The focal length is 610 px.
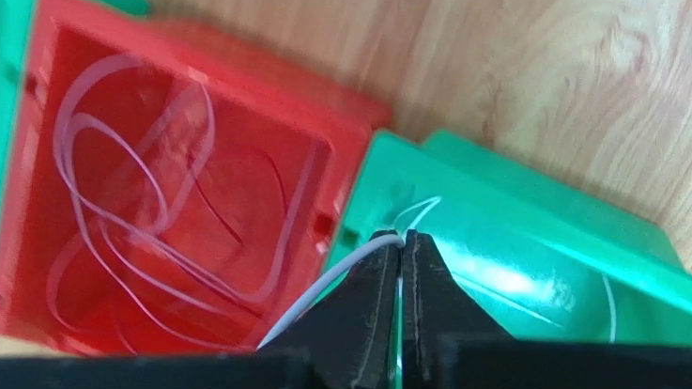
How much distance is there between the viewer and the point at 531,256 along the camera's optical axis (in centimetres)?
25.3

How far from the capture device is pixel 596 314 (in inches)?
9.85

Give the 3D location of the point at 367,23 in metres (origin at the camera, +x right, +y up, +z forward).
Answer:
(0.009, 0.072, 0.252)

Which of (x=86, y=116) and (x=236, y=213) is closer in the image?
(x=86, y=116)

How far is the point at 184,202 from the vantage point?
29.8 centimetres

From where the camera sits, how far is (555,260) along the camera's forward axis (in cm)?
25.0

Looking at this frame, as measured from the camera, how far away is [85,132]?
0.240 metres

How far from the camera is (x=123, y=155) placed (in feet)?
0.879

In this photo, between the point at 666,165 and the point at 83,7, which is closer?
the point at 83,7

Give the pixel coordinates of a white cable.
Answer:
(349, 262)

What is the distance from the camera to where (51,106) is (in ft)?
0.716

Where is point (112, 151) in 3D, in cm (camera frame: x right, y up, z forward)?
(-9.6, 1.8, 26.0)

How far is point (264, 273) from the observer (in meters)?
0.295

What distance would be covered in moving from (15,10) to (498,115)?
0.178 metres

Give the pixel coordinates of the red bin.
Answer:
[214, 57]

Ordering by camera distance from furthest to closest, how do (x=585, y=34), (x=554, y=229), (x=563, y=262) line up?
1. (x=563, y=262)
2. (x=585, y=34)
3. (x=554, y=229)

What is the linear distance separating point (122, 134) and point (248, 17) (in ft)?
0.240

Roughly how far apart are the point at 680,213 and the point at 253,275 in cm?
19.3

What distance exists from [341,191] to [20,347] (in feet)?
0.892
